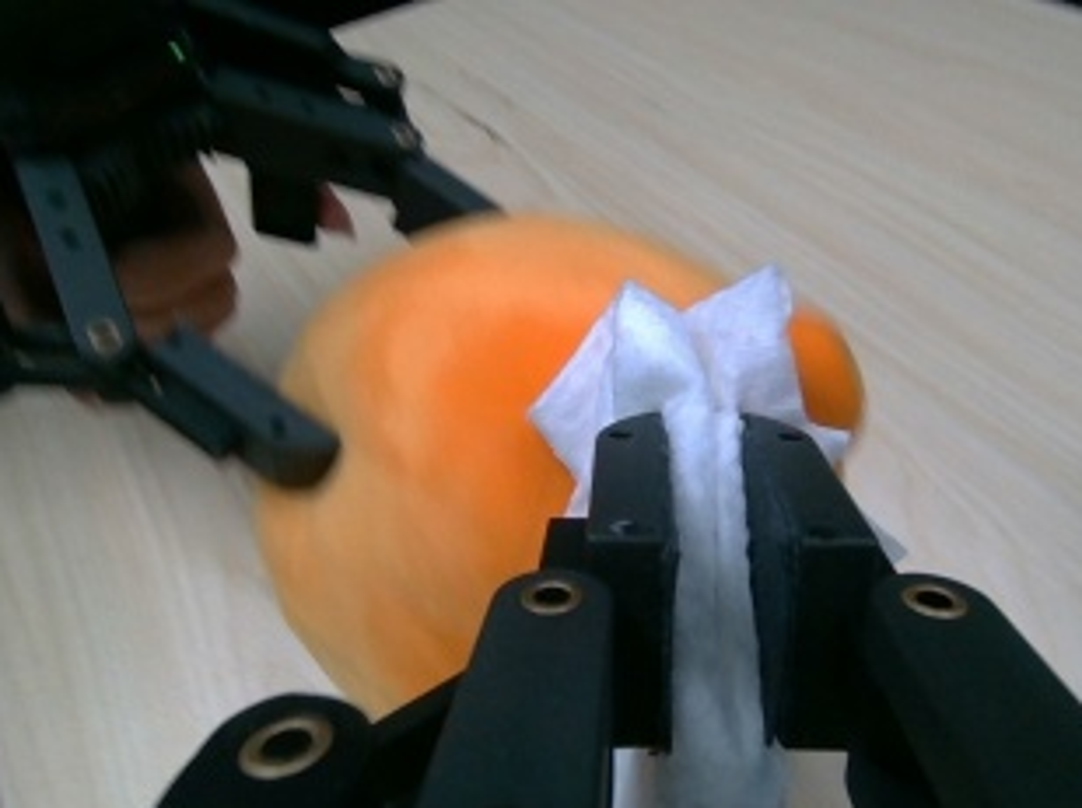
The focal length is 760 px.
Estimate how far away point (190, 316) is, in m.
0.214
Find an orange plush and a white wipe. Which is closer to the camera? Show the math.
Orange plush: at (439, 341), depth ≈ 12.9 cm
White wipe: at (691, 365), depth ≈ 10.7 cm
Compare the depths: 10.7 < 12.9
Closer to the camera: white wipe
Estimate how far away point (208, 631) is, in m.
0.217
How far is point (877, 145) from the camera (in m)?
0.364
